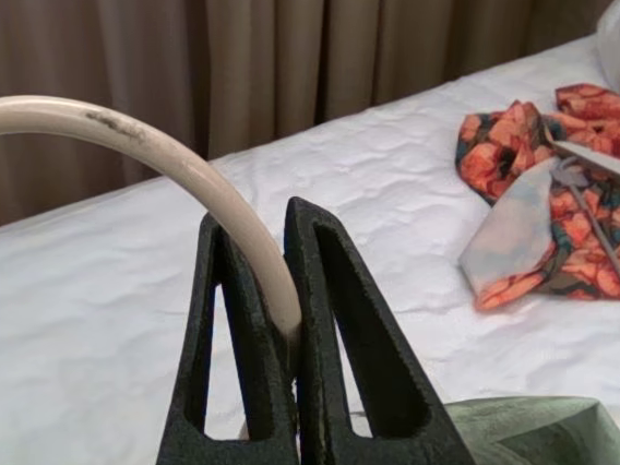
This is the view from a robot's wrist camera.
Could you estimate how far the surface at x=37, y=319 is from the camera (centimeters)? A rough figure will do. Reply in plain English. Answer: The surface at x=37, y=319 sits 73 cm from the camera.
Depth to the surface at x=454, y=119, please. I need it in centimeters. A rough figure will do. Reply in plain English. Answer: Measured from the camera, the surface at x=454, y=119 is 110 cm away.
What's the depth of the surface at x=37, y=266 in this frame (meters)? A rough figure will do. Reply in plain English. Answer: The z-distance from the camera to the surface at x=37, y=266 is 0.80 m.
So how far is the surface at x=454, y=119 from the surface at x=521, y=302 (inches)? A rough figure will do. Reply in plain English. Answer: The direct distance between the surface at x=454, y=119 and the surface at x=521, y=302 works out to 16 in.
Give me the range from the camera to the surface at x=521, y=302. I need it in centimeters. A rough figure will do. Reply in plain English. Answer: The depth of the surface at x=521, y=302 is 78 cm.
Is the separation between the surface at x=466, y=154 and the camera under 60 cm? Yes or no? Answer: No.
